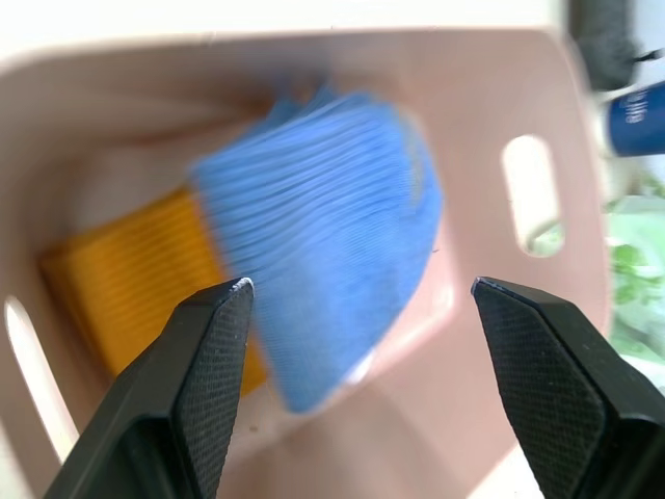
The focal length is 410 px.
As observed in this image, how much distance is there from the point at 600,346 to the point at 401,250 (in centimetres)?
12.3

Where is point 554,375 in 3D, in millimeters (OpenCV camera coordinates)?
(38, 22, 69)

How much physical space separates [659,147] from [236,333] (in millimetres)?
473

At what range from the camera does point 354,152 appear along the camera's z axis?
6.29 inches

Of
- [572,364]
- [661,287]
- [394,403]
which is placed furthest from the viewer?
[661,287]

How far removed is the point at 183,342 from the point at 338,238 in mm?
96

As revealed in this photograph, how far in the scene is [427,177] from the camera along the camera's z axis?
0.204 metres

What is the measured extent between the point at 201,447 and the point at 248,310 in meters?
0.039

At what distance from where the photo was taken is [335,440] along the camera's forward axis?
0.677ft

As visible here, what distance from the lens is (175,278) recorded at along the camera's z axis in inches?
5.45

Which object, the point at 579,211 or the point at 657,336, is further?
the point at 657,336

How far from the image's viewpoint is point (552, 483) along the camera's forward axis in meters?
0.072

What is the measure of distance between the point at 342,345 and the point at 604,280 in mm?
174

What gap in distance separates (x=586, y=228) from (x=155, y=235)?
9.16 inches

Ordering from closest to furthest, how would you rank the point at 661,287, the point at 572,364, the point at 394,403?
the point at 572,364, the point at 394,403, the point at 661,287

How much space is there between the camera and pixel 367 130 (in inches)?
6.43

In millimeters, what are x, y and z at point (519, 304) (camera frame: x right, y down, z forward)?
(37, 11, 80)

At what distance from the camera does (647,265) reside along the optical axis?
1.074 feet

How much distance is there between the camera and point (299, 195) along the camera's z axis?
14.0 cm

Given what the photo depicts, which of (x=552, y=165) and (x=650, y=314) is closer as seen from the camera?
(x=552, y=165)

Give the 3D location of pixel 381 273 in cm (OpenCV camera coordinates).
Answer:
(2.2, 1.2, 17.9)

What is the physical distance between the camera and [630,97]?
39.9 centimetres

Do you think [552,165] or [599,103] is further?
[599,103]
